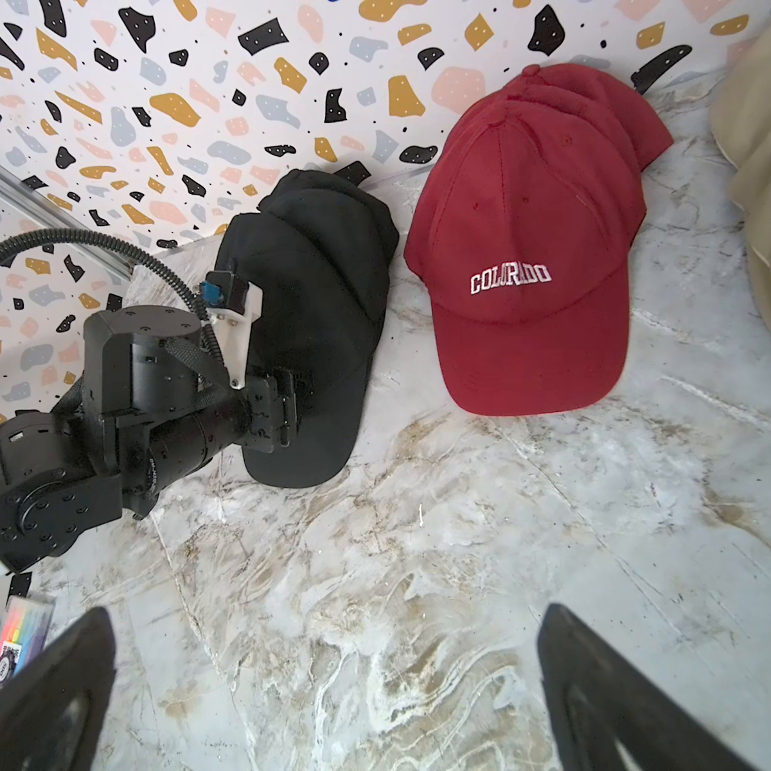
(1) If a reach ended at the black cap near (313,250) instead of the red cap near (531,204), which way must the arm go to fix it, right or left? Answer in JSON.
Solution: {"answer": "right"}
(2) If the hand sits mid-frame, which side of it, left or right, has less room to spare because of the red cap near (531,204)? Answer in JSON.
Solution: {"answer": "right"}
